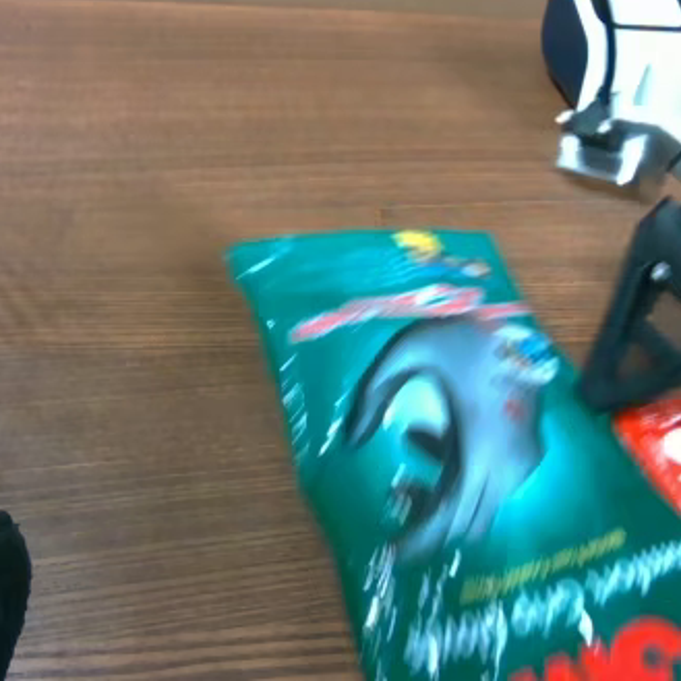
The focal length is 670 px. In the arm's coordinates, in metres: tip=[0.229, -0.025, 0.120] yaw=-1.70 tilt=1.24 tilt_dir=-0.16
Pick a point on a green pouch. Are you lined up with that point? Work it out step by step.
Green pouch: pixel (528, 570)
Spot straight below the gripper: below the image
Offset right in the image ~ 0.063 m
Offset up in the image ~ 0.053 m
Image right, in the arm's axes = (cos(yaw), sin(yaw)) = (cos(-1.70), sin(-1.70)) = (-0.129, -0.992)
Image up, in the arm's axes = (-sin(yaw), cos(yaw)) = (0.992, -0.129)
Move = offset right * image right + offset up * image up = 0.063 * (-0.129, -0.992) + 0.053 * (0.992, -0.129) = (0.044, -0.069) m
New position = tip + move = (0.229, -0.025) + (0.044, -0.069) = (0.273, -0.094) m
Distance to move = sqrt(0.044**2 + (-0.069)**2) = 0.082 m
Lined up (within 0.02 m)? 0.082 >= 0.02, so no
